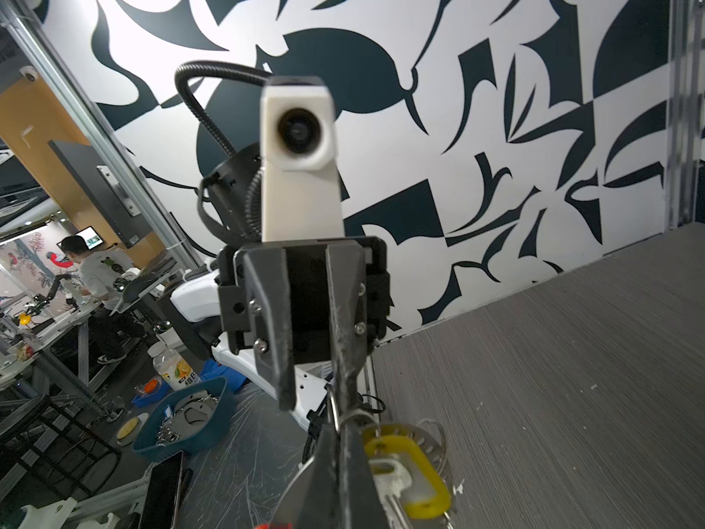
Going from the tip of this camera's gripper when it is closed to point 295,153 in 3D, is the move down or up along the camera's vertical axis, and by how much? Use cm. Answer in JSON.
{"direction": "up", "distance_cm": 10.1}

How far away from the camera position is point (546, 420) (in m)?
0.448

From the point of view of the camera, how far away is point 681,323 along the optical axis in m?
0.484

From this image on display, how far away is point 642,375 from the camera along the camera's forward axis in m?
0.448

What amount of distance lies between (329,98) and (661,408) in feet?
1.821

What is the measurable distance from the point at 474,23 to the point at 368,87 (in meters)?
0.202

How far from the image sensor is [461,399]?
1.725 ft

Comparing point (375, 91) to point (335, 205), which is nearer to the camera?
point (335, 205)

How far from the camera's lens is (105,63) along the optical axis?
1.686 feet

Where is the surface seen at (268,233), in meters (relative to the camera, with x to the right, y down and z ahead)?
(-0.051, -0.017, 0.175)

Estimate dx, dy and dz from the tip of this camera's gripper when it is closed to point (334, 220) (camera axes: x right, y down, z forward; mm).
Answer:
(-6, -76, 83)

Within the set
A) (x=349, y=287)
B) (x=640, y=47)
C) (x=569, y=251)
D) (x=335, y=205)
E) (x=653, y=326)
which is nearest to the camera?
(x=349, y=287)

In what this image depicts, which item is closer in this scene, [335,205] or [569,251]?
[335,205]

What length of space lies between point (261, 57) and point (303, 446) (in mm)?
685

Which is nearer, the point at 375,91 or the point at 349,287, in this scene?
the point at 349,287

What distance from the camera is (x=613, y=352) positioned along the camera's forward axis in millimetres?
489

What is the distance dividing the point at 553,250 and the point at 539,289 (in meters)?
0.125

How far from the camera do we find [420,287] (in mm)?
747

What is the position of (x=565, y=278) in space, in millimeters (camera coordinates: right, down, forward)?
(451, 29, 653)

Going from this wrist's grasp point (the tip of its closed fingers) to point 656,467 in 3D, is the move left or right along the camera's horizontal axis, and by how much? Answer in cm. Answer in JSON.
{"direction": "right", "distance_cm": 36.2}

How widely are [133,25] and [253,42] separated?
7.98 inches

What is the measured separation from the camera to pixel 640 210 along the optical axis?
0.689m

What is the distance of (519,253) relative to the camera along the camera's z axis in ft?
2.362

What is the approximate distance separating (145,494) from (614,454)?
0.840m

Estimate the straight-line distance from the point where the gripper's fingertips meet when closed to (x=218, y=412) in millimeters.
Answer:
719

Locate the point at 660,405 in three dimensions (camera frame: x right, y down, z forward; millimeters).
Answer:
(407, 175, 410)

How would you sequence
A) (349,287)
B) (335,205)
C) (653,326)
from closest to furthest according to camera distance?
(349,287) → (335,205) → (653,326)
